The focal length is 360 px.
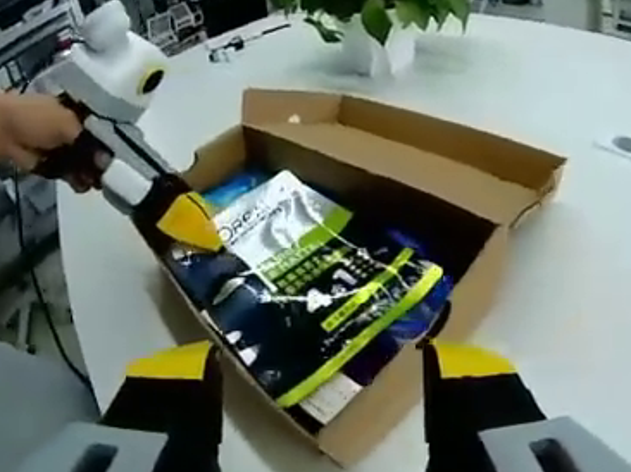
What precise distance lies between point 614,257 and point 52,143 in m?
0.462

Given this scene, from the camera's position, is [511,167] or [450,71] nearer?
[511,167]

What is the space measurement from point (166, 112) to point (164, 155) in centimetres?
25.4

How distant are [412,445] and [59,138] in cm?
31.5

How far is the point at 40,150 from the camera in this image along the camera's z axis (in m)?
0.222

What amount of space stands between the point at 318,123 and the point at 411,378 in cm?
34.9

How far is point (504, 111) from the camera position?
1.438 feet

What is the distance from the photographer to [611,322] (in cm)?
20.0

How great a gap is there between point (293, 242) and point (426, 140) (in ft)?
0.712

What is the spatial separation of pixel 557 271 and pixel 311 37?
996 mm

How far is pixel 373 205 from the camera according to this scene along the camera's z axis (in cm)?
27.4

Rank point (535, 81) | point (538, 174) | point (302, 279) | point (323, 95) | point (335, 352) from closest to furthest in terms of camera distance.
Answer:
point (335, 352), point (302, 279), point (538, 174), point (323, 95), point (535, 81)

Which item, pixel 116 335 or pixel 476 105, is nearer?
pixel 116 335

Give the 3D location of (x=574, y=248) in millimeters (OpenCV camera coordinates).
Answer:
(223, 19, 257)

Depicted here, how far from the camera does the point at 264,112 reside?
392 millimetres

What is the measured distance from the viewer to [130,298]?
0.347 meters

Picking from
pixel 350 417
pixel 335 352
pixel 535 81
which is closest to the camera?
pixel 350 417

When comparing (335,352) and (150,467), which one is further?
(335,352)

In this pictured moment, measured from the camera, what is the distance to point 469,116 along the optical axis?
1.476 ft

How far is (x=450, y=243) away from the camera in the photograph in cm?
22.7

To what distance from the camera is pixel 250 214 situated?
0.275m

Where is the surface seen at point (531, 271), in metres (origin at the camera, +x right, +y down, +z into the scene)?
(0.175, 0.034, 0.259)

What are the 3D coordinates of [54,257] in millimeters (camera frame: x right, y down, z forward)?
(-1541, 184, 1754)
